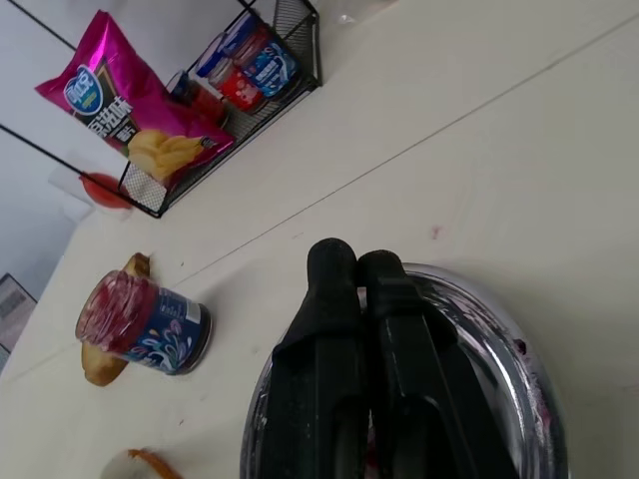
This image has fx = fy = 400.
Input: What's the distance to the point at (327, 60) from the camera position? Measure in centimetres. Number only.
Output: 41.7
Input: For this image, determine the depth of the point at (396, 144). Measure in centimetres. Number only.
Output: 26.8
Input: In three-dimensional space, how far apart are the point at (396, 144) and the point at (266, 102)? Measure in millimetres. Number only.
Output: 250
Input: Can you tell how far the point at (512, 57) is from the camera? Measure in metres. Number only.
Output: 0.234
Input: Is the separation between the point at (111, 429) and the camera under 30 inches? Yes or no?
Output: yes
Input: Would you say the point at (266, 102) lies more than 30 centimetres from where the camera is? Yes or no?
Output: yes
